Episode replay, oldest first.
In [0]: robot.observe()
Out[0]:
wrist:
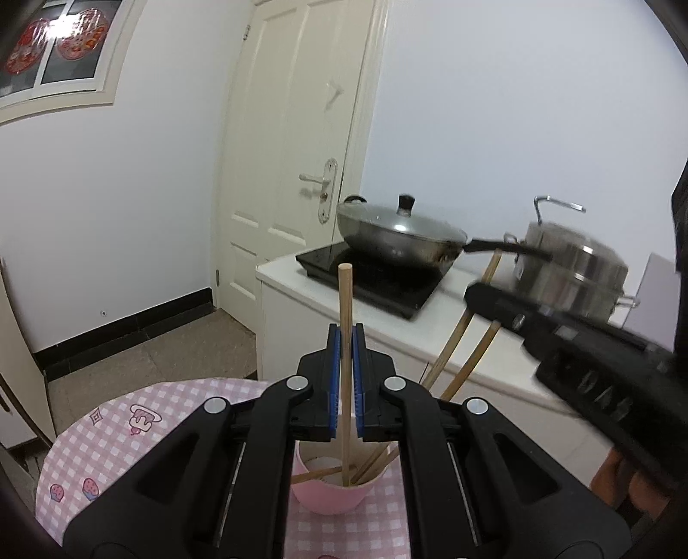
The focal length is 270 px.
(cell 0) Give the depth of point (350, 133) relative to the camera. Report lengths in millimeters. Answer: 887
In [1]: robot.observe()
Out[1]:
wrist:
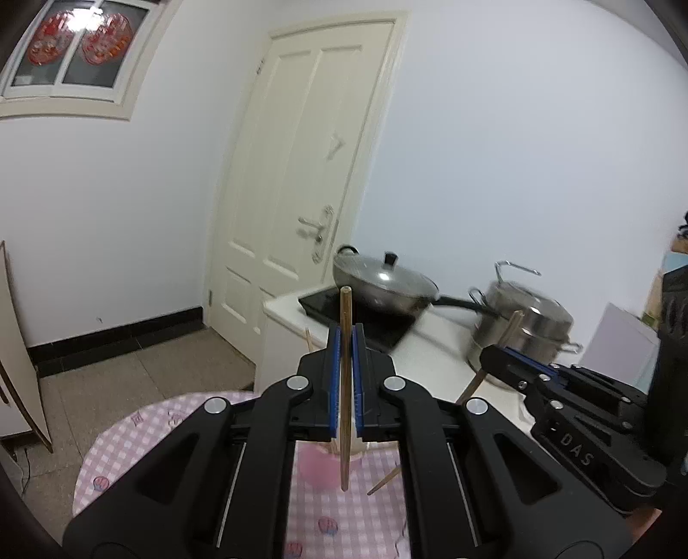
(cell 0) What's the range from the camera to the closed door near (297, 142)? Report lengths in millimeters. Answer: 1026
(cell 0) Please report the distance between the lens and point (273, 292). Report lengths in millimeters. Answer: 547
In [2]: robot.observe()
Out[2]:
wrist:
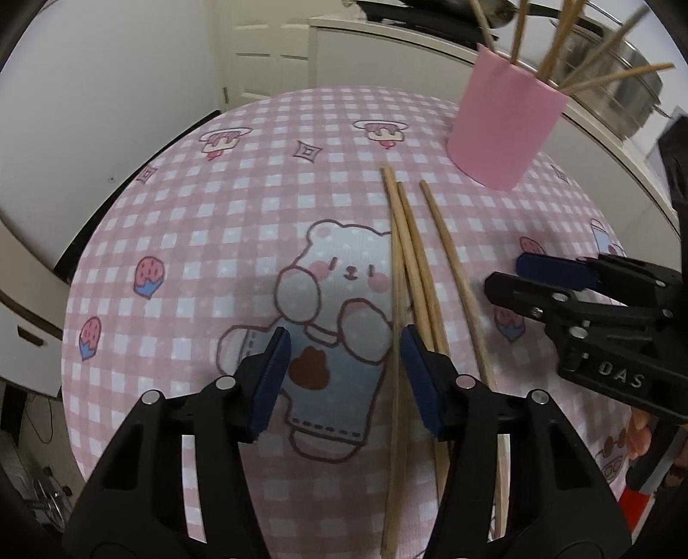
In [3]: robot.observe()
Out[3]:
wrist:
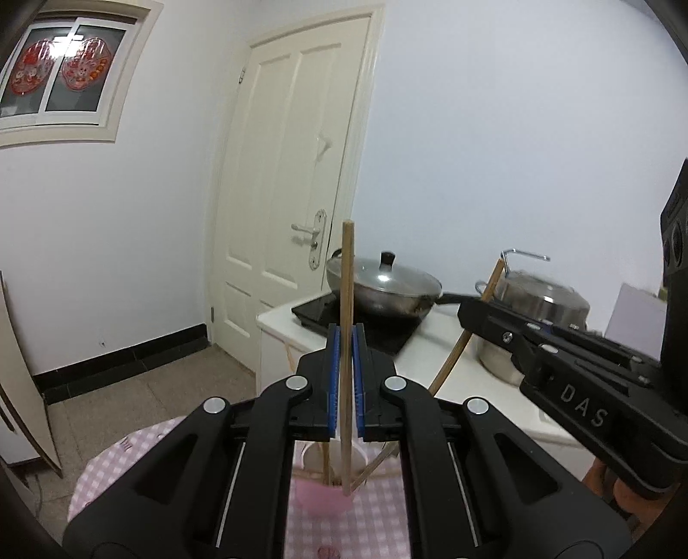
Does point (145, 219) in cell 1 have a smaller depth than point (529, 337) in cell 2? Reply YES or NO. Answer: NO.
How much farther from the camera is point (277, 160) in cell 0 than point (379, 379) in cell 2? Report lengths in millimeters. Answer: 987
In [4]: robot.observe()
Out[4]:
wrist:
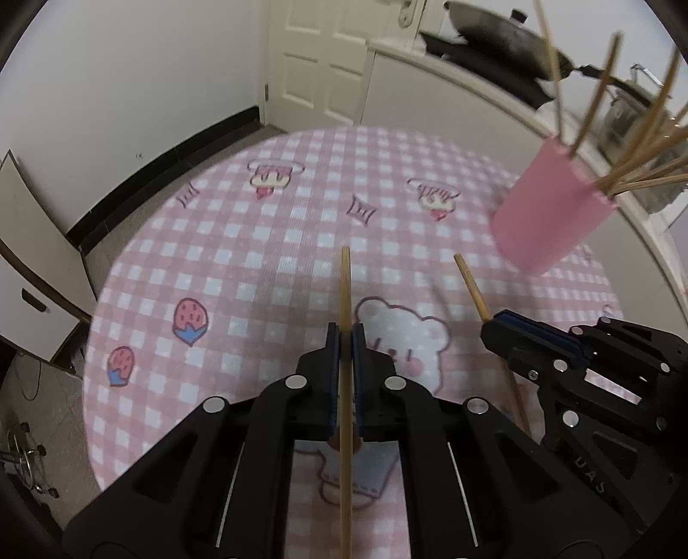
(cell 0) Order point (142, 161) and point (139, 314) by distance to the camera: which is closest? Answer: point (142, 161)
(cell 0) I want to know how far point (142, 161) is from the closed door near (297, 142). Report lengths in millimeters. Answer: 842
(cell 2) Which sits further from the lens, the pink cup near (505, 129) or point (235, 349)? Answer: pink cup near (505, 129)
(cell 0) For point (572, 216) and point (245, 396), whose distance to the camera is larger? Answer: point (572, 216)
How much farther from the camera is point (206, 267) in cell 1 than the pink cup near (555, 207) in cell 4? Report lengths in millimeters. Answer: 1473
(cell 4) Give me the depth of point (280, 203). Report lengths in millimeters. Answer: 208
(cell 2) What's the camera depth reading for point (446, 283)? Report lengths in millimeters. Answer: 151
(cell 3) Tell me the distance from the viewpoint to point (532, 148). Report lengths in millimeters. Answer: 653
